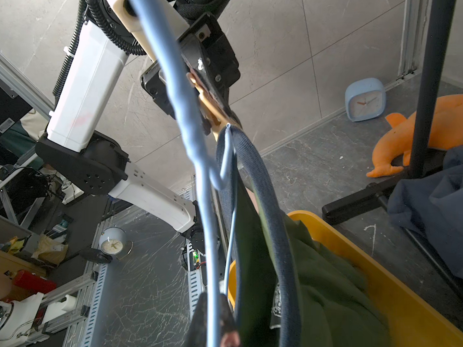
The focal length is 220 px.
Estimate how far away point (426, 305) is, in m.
0.312
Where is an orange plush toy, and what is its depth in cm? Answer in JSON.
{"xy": [462, 114], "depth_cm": 43.2}
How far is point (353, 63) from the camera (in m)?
0.681
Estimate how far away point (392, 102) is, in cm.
63.6
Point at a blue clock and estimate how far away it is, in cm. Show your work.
Location: (365, 94)
Endpoints: (361, 80), (369, 118)
Apparent size = √((369 − 361)² + (118 − 80)²) = 39 px
Actual size ≈ 10.4 cm
Depth = focal length × actual size / apparent size = 220 × 10.4 / 39 = 58.7 cm
